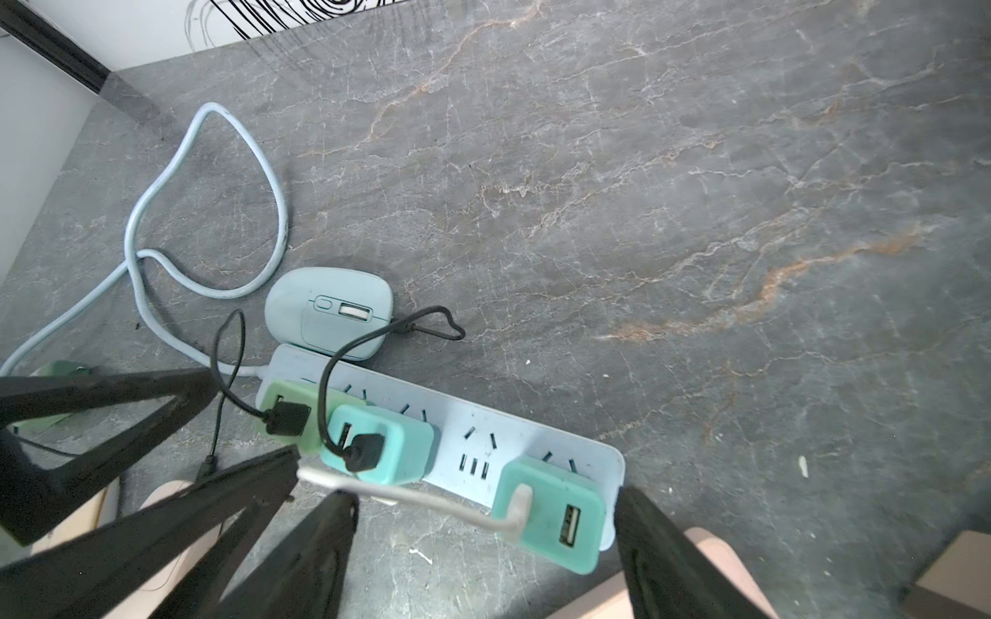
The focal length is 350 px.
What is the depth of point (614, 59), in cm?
27.1
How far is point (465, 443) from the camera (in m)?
0.188
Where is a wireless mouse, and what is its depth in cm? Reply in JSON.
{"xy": [325, 304], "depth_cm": 23.2}
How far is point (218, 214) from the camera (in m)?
0.341
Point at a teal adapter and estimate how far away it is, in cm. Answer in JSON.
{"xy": [562, 534], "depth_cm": 12.6}
